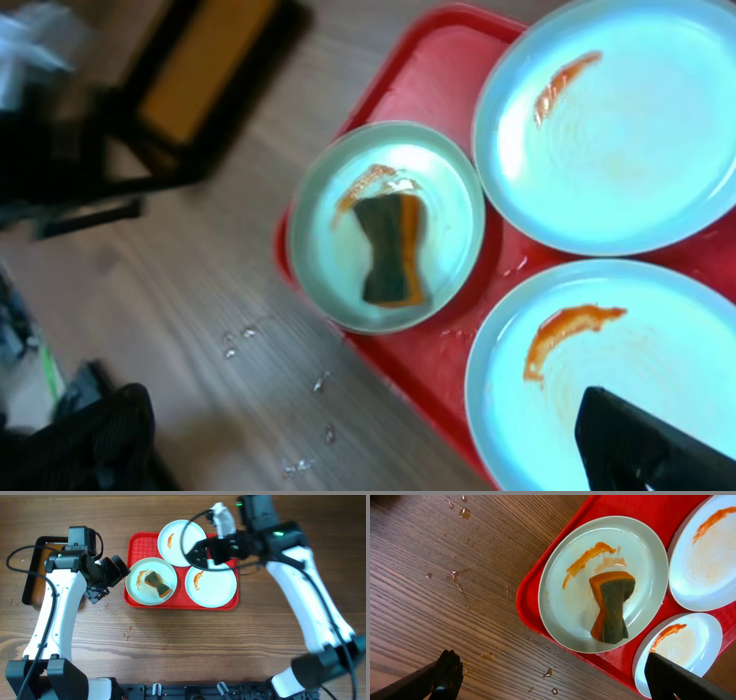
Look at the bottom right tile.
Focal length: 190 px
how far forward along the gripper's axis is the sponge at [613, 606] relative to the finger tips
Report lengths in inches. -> 5
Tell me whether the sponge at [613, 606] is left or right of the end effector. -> right
